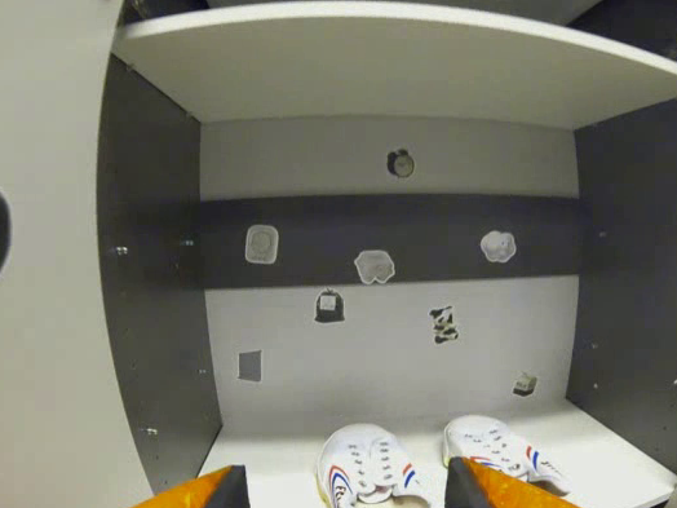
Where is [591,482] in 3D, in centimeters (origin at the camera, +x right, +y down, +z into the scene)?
(25.6, 25.6, 29.8)

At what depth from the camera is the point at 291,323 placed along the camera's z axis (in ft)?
1.642

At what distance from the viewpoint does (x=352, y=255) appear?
0.496 metres

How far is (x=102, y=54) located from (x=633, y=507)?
58.4cm

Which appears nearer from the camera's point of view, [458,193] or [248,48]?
[248,48]

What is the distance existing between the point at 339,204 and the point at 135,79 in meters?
0.286

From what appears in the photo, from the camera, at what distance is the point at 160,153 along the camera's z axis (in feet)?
1.148

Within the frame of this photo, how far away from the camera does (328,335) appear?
0.503m

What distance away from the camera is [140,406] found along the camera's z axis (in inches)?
10.52

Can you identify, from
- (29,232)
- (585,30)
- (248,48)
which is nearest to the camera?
(29,232)

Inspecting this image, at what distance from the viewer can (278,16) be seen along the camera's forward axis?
0.780ft

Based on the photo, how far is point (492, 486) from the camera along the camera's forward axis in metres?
0.110

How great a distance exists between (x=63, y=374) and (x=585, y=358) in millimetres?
575

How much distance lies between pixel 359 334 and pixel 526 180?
1.025ft

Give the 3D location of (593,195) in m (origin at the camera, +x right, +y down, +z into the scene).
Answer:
(0.329, -0.091, 0.459)

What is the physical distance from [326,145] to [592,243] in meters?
0.371

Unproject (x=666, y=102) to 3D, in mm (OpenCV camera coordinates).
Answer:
(336, -187, 301)

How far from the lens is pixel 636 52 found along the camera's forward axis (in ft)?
0.803

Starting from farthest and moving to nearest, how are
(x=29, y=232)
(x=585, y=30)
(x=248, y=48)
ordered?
(x=585, y=30) > (x=248, y=48) > (x=29, y=232)

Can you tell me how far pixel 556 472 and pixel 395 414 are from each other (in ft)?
0.877

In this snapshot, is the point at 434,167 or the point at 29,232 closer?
the point at 29,232

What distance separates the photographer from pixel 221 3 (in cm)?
42.3
